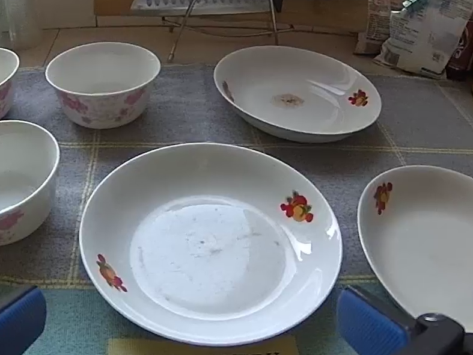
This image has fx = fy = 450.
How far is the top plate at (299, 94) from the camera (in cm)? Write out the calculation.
Real span ≈ 17.8 cm
Edge pixels: (214, 74), (378, 115)
Apparent span = sqrt((378 - 214)^2 + (115 - 74)^2) = 169 px
Distance from the camera = focal length * real span / apparent span = 450 * 17.8 / 169 = 47.4 cm
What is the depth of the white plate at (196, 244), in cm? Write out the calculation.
Real span ≈ 17.9 cm
Edge pixels: (79, 244), (341, 244)
Apparent span = 341 - 79 = 262 px
Distance from the camera = focal length * real span / apparent span = 450 * 17.9 / 262 = 30.7 cm
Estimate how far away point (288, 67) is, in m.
0.514
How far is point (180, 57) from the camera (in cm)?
55.2
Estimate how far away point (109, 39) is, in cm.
59.0
